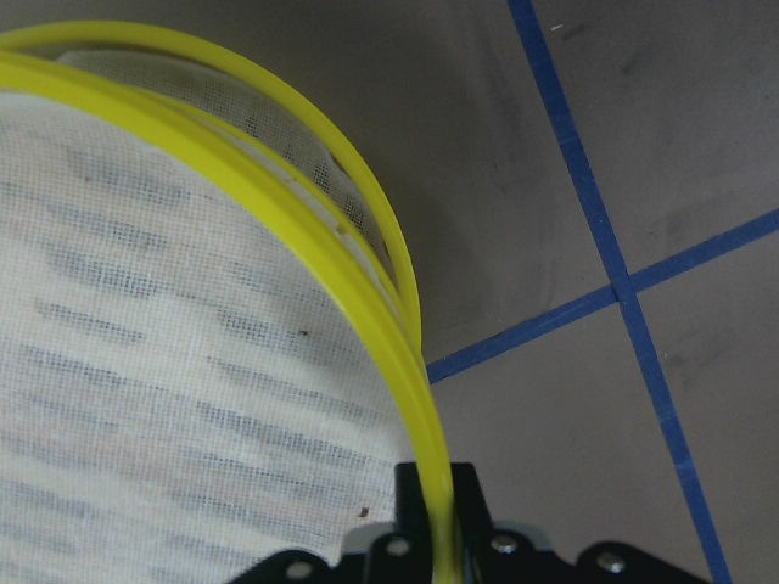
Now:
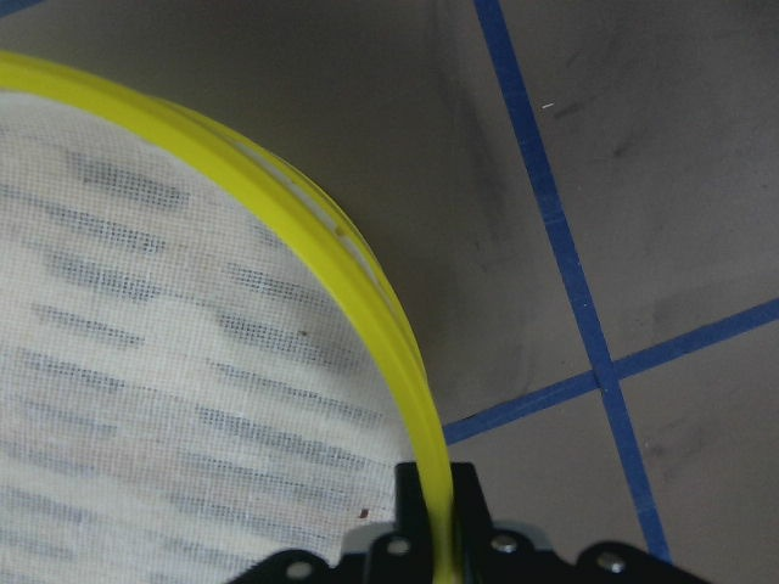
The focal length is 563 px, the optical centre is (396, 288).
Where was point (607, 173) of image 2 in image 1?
[617, 91]
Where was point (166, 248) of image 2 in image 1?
moved
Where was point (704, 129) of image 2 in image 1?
[706, 44]
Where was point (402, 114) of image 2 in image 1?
[417, 42]
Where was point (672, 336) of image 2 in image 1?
[685, 247]
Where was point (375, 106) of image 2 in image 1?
[391, 35]
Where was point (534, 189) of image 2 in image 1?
[548, 109]
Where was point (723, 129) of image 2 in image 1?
[725, 43]
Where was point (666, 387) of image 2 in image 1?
[682, 298]
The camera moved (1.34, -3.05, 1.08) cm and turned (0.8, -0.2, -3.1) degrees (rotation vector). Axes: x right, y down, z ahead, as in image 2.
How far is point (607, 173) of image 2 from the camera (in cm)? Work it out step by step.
Same point in image 1: (617, 91)
Lens distortion: small
Corrected for the turn = (617, 91) rotated by (-0.8, 0.2, 3.1) degrees = (628, 112)
Parallax in y = 112 - 173 = -61 px
Pixels from centre = 112 - 288 = -176 px
Depth = (focal length * move down - pixels from centre * move ahead) / parallax = (563 * (-3.05) - (-176) * 1.08) / (-61) = (-1717.15 - (-190.08)) / (-61) = -1527.07 / (-61) = 25.0 cm
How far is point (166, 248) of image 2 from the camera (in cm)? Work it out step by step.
Same point in image 1: it moved, so can't triangulate
Depth ~ 15.3 cm
